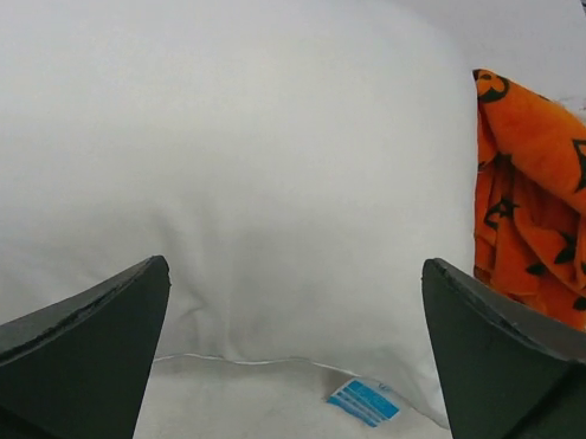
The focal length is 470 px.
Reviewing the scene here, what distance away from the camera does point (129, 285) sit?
0.393 feet

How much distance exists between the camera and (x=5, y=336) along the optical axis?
86 mm

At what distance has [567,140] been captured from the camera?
403 mm

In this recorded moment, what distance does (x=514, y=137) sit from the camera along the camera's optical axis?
1.360 ft

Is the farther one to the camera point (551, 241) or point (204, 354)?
point (551, 241)

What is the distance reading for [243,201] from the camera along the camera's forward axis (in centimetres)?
25.7

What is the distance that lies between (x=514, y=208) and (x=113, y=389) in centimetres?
44.1

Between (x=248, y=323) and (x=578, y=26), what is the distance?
2.611ft

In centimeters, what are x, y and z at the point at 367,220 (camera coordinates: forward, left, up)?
(27.6, -4.4, -0.1)

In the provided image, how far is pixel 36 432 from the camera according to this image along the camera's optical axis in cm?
8.1

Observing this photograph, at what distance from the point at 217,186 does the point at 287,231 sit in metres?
0.046

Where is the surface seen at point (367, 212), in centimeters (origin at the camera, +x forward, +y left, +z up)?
(27.6, -4.5, 0.4)

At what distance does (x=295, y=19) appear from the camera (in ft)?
0.962

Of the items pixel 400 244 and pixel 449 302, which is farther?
pixel 400 244

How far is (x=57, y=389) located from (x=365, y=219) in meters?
0.209

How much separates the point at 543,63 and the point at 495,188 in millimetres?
340

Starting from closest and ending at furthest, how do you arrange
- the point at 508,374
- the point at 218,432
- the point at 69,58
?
the point at 508,374 < the point at 69,58 < the point at 218,432

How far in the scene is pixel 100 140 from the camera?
23.6 cm

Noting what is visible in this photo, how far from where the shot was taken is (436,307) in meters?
0.133

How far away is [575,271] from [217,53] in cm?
37.0

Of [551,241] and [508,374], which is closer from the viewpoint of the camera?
[508,374]

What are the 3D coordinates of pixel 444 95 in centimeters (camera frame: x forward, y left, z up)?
(33.2, -11.0, 9.0)

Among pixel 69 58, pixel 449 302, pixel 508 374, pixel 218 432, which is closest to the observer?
pixel 508 374
